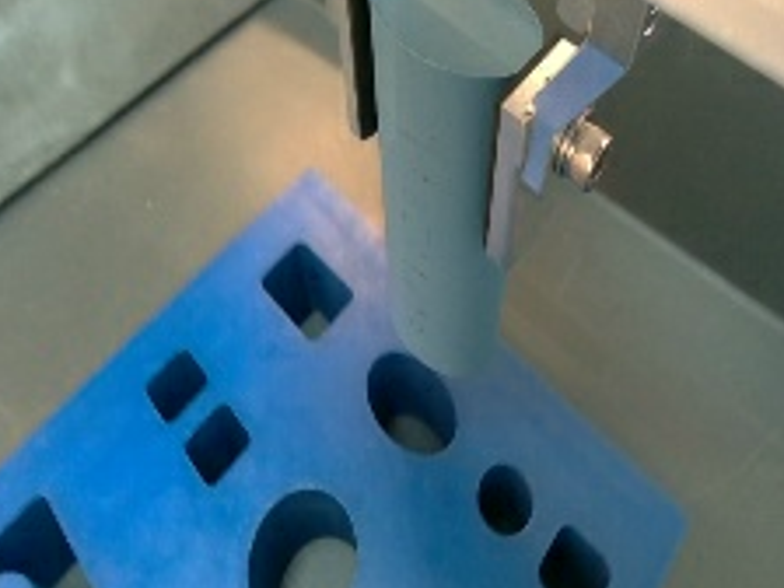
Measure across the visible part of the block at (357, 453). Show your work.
Actual size ≈ 26.2 cm
Edges: (19, 453), (617, 453)
Apparent size = 617 - 19 = 598 px
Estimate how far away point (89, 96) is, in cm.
40.6
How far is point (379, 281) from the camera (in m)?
0.277
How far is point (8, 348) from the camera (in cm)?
32.6
